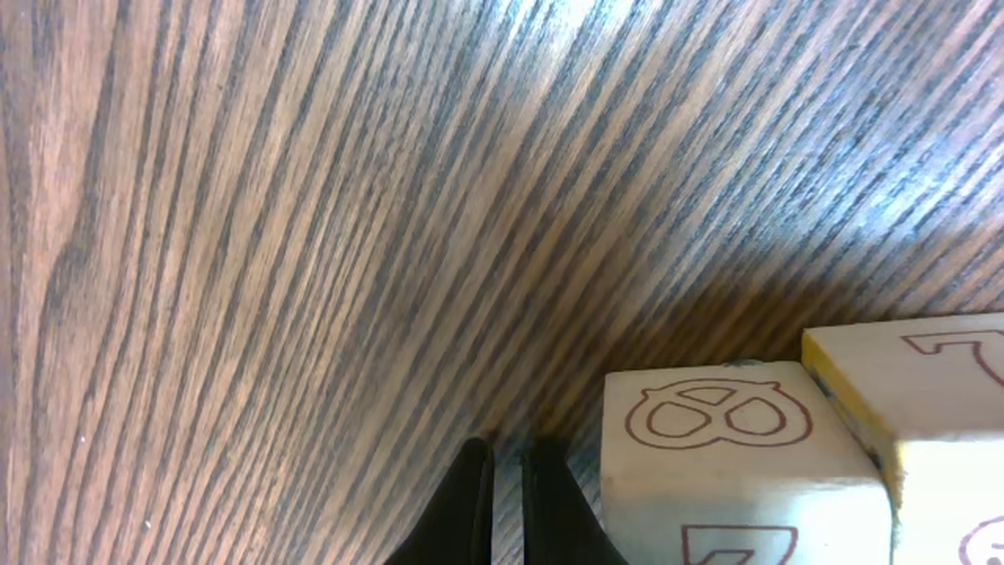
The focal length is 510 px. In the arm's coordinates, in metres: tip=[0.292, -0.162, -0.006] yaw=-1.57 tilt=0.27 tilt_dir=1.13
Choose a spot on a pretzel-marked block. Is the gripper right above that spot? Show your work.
Pretzel-marked block: at (744, 484)
Going straight down, the gripper lands at: (502, 454)
Gap right in the picture ~ 0.035 m
Gap up in the picture ~ 0.024 m, after correcting for the viewing angle (in raw pixels, the point is below the landing spot)
Picture right, in the arm's axes = (cos(yaw), sin(yaw)) = (cos(-1.57), sin(-1.57)) = (0.001, -1.000)
Picture up, in the arm's axes = (-sin(yaw), cos(yaw)) = (1.000, 0.001)
Move = gap right * picture right + gap up * picture up = 0.035 * (0.001, -1.000) + 0.024 * (1.000, 0.001) = (0.024, -0.035) m
New position = tip + move = (0.292, -0.162) + (0.024, -0.035) = (0.316, -0.197) m
Distance to move = sqrt(0.024**2 + (-0.035)**2) = 0.042 m
Lined up (within 0.02 m)? 0.042 >= 0.02, so no
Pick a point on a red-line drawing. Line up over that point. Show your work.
Red-line drawing: at (738, 394)
Going straight down, the gripper lands at: (502, 454)
Gap right in the picture ~ 0.037 m
Gap up in the picture ~ 0.026 m
Picture right, in the arm's axes = (cos(yaw), sin(yaw)) = (cos(-1.57), sin(-1.57)) = (0.001, -1.000)
Picture up, in the arm's axes = (-sin(yaw), cos(yaw)) = (1.000, 0.001)
Move = gap right * picture right + gap up * picture up = 0.037 * (0.001, -1.000) + 0.026 * (1.000, 0.001) = (0.026, -0.037) m
New position = tip + move = (0.292, -0.162) + (0.026, -0.037) = (0.318, -0.199) m
Distance to move = sqrt(0.026**2 + (-0.037)**2) = 0.045 m
Already lined up (within 0.02 m)? 0.045 >= 0.02, so no
